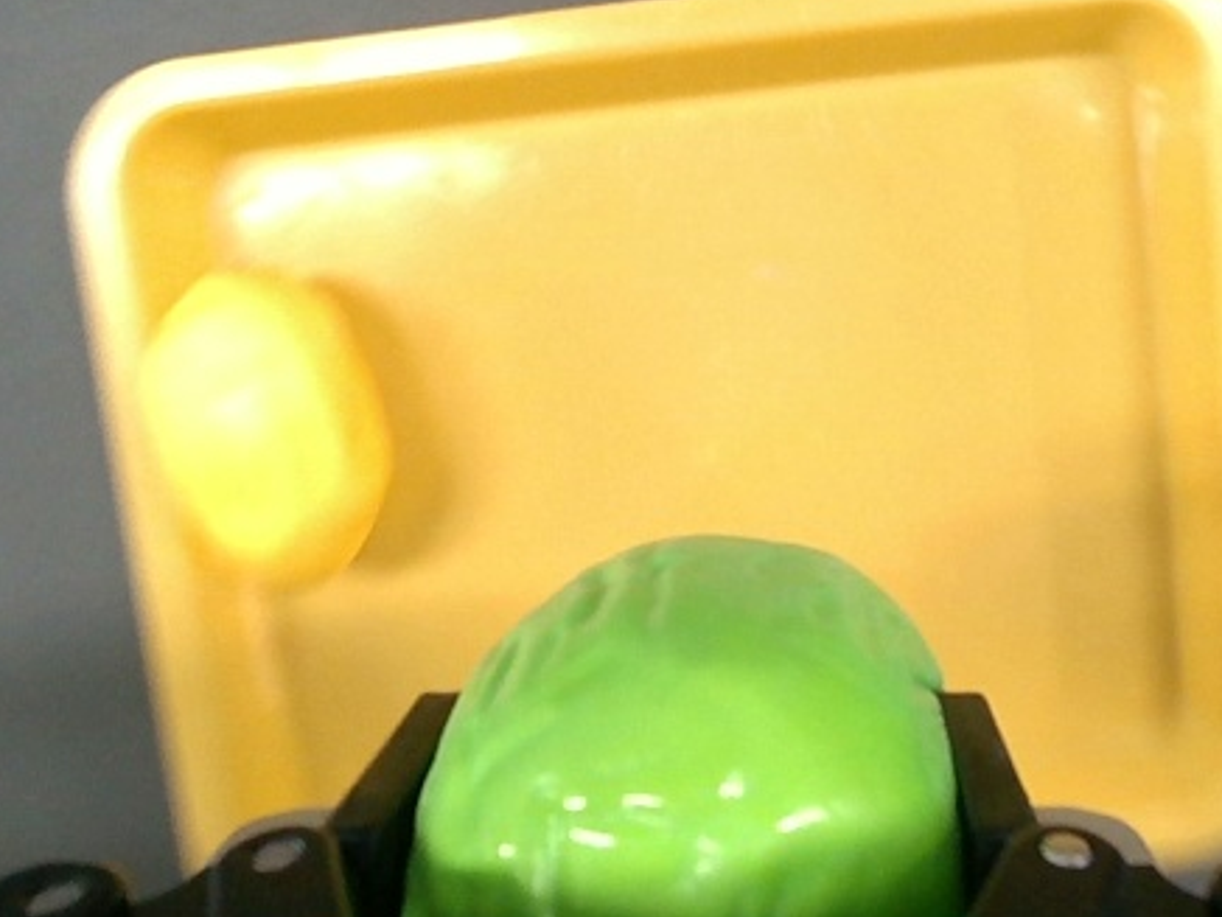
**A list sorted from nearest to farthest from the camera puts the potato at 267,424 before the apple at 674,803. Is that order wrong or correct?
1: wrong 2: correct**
1: wrong

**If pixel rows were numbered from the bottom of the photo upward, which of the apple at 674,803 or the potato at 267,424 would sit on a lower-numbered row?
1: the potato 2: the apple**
2: the apple

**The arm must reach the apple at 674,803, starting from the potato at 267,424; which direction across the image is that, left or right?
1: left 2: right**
2: right

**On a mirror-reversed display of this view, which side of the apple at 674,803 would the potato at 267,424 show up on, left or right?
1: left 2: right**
2: right

